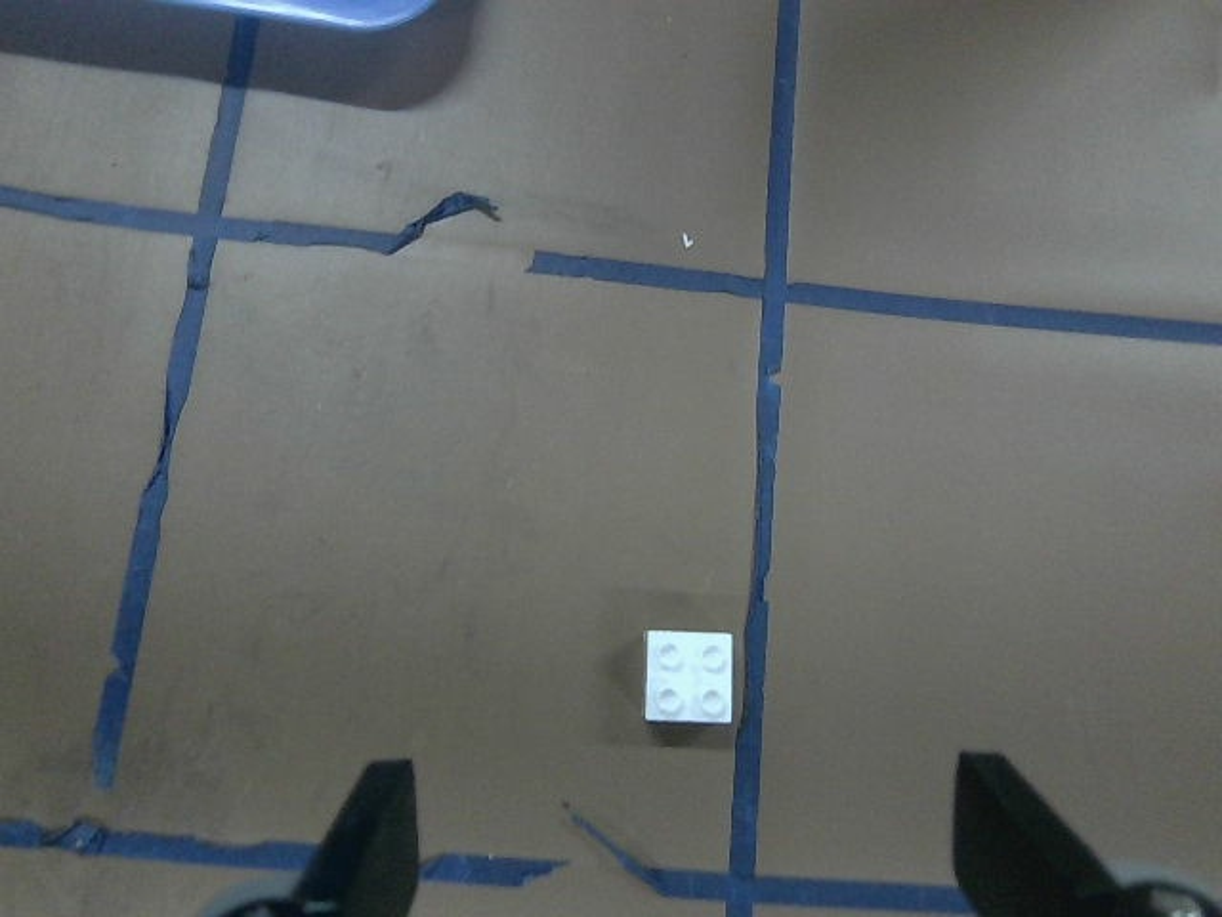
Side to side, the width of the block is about 3.2 cm.
